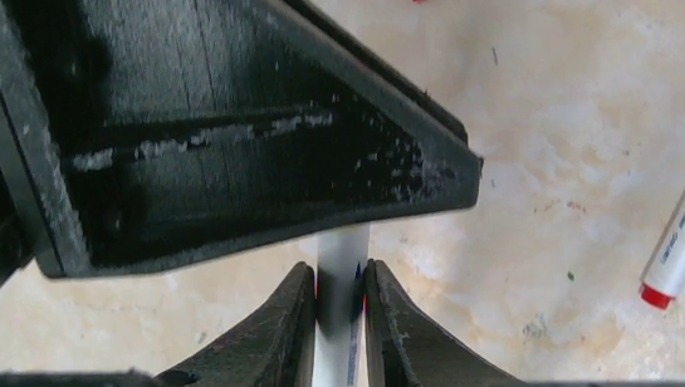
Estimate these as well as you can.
I wonder if the spot at pixel (x=5, y=98) is further away from the camera than the spot at pixel (x=495, y=358). Yes or no? -> No
I wonder if the spot at pixel (x=233, y=285) is further away from the camera than the spot at pixel (x=425, y=44). Yes or no? -> Yes
I wonder if the spot at pixel (x=351, y=333) is further away from the camera than the spot at pixel (x=590, y=308). Yes or no? -> No
please estimate depth for the spot at pixel (x=536, y=54) -> 22.6 cm
Please give distance of the spot at pixel (x=495, y=358) from the spot at pixel (x=351, y=333). -> 12.4 cm
